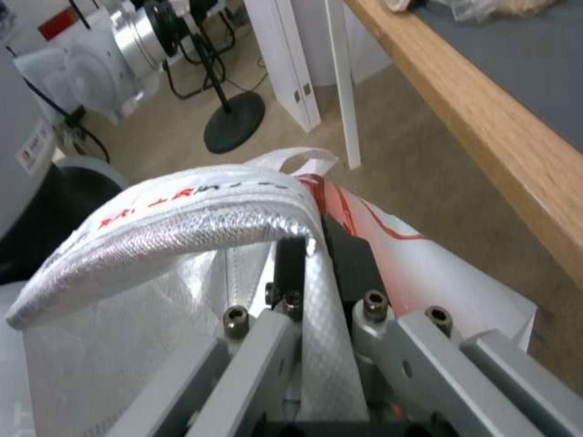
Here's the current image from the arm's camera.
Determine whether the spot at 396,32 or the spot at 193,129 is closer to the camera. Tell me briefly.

Looks like the spot at 396,32.

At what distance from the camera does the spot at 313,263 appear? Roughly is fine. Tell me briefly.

10 centimeters.

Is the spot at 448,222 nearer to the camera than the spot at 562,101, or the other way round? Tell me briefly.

That would be the spot at 562,101.

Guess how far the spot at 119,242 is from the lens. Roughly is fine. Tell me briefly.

12 centimeters from the camera.

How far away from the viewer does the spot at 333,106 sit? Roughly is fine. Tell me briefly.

155 centimeters from the camera.

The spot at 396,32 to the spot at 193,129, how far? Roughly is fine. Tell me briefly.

Best guess: 177 centimeters.

